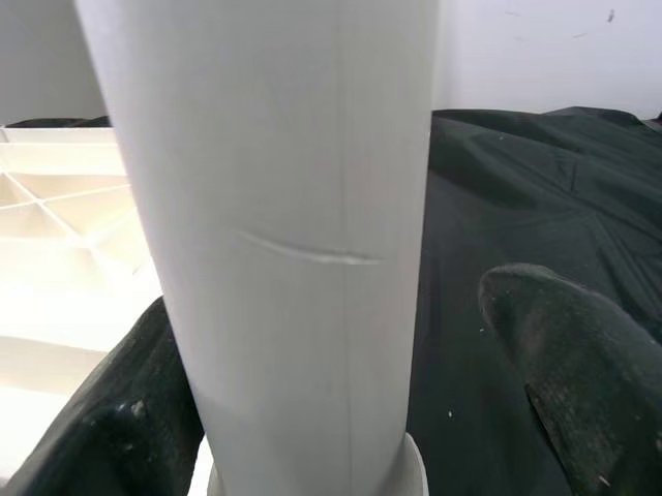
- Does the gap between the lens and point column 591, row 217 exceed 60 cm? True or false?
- False
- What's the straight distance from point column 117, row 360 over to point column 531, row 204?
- 31.4 cm
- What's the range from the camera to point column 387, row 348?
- 6.0 cm
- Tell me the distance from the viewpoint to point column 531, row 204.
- 31.4 cm
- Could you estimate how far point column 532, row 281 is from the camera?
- 8.1 cm
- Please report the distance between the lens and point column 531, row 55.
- 49.0 cm
